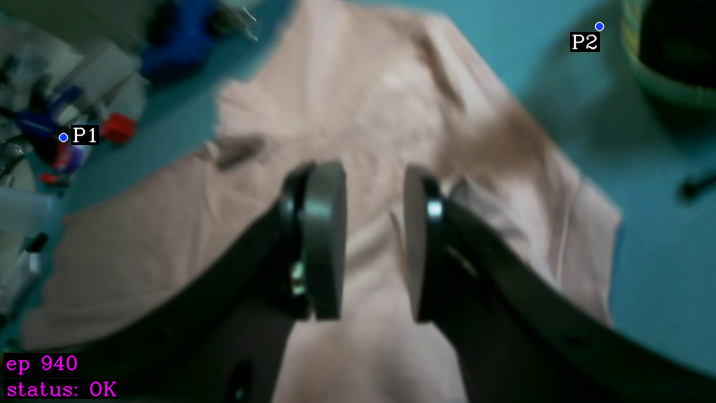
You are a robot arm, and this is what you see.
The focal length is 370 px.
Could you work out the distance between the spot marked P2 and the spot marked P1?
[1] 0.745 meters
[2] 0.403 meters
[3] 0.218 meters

[1] 0.745 meters

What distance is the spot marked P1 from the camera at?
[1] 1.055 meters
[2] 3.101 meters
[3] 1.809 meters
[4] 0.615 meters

[4] 0.615 meters

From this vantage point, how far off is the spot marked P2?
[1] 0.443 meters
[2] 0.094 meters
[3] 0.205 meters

[3] 0.205 meters

